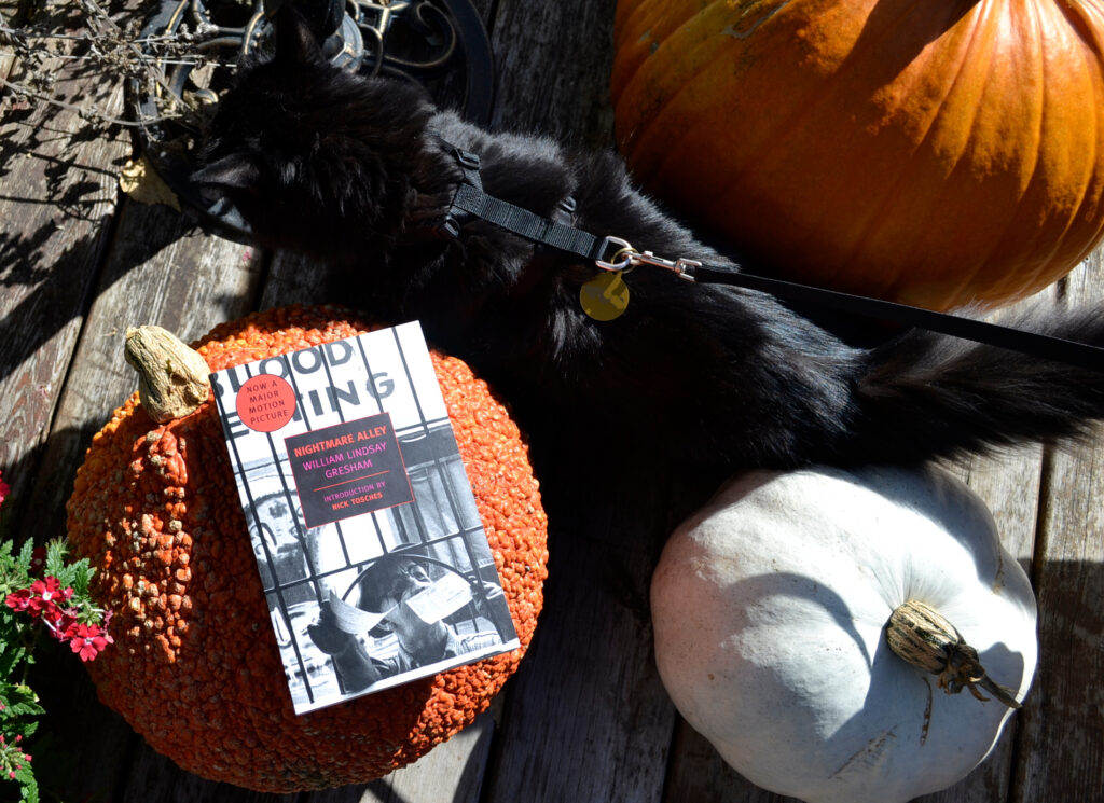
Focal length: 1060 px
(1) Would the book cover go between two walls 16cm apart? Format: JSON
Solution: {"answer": true}
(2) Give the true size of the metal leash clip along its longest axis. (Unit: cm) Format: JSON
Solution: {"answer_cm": 6.0}
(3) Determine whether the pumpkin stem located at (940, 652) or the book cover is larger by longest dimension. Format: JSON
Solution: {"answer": "book cover"}
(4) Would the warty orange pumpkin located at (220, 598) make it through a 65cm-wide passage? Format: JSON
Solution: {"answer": true}
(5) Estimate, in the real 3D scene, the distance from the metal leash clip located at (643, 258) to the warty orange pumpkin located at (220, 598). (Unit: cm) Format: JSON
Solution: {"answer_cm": 31.7}
